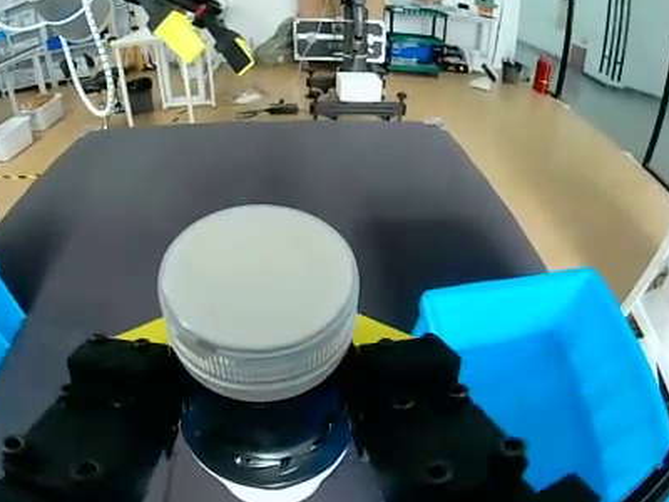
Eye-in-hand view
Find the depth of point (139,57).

Somewhere near 3.21m.

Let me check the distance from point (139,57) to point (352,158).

Estimated: 4.10m.

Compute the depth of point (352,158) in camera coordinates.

Point (352,158) sits about 0.49m away.

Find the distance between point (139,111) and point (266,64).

About 1.74m apart.

